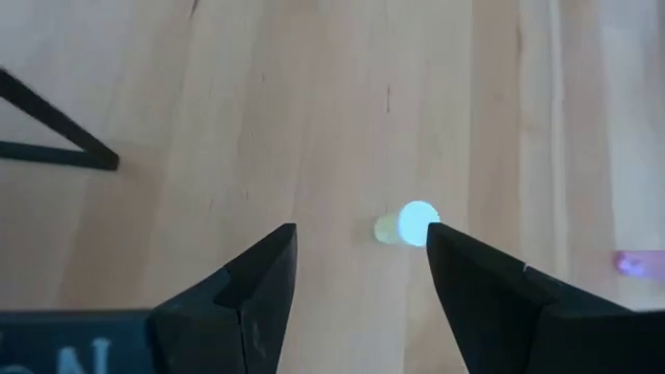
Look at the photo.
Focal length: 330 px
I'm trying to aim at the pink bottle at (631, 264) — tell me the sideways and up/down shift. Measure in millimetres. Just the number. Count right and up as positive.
240, -104

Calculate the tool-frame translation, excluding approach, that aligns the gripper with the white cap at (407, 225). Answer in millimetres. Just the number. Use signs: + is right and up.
34, -37

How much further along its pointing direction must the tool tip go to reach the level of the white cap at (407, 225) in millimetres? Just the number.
80

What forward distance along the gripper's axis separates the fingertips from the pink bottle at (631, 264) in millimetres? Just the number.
138

